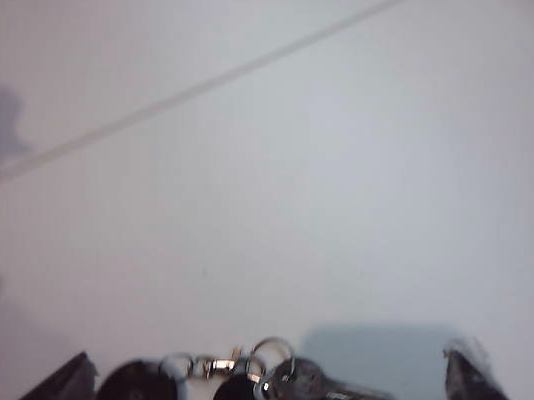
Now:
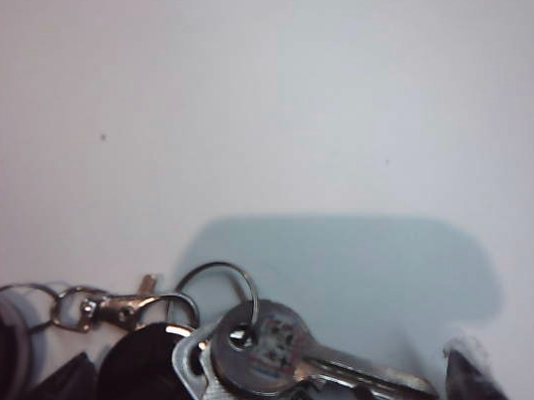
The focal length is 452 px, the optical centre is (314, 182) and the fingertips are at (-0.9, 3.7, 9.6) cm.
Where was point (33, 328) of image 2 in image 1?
[179, 380]
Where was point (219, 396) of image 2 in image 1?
out of view
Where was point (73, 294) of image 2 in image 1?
[199, 359]
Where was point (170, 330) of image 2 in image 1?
[249, 377]
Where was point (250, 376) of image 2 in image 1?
[294, 396]
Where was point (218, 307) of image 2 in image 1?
[274, 363]
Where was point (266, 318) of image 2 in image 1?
[300, 367]
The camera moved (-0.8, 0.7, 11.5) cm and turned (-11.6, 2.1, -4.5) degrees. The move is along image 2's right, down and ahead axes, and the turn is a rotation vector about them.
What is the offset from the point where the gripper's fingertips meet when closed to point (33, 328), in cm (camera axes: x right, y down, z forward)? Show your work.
Same point in image 1: (179, 380)
Lens distortion: small
Corrected for the turn = (179, 380) rotated by (11.6, -2.1, 4.5) degrees = (159, 269)
Shift in x = 159 - 33 = 126 px
Pixels from centre = 159 - 314 = -155 px
Depth = (focal length · move right - pixels from centre · move ahead) / shift = (452 · (-0.8) - (-155) · 11.5) / 126 = (-361.6 - (-1782.5)) / 126 = 1420.9 / 126 = 11.3 cm
Right of the camera = (x - centre x) · depth / focal length = (33 - 314) · 11.3 / 452 = -7.0 cm
Down from the camera = (y - centre y) · depth / focal length = (328 - 182) · 11.3 / 452 = 3.7 cm
From the fingertips = (right, down, depth) - fingertips = (-7.0, 3.7, 11.3) - (-0.9, 3.7, 9.6) = (-6.1, 0.0, 1.7) cm
Between the fingers? no
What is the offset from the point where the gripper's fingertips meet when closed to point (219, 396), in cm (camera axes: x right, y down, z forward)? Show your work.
Same point in image 1: out of view, so can't triangulate
Depth ≈ 9.7 cm
Right of the camera = (x - centre x) · depth / focal length = (219 - 314) · 9.7 / 452 = -2.0 cm
Down from the camera = (y - centre y) · depth / focal length = (396 - 182) · 9.7 / 452 = 4.6 cm
From the fingertips = (right, down, depth) - fingertips = (-2.0, 4.6, 9.7) - (-0.9, 3.7, 9.6) = (-1.1, 0.9, 0.1) cm
Between the fingers? yes
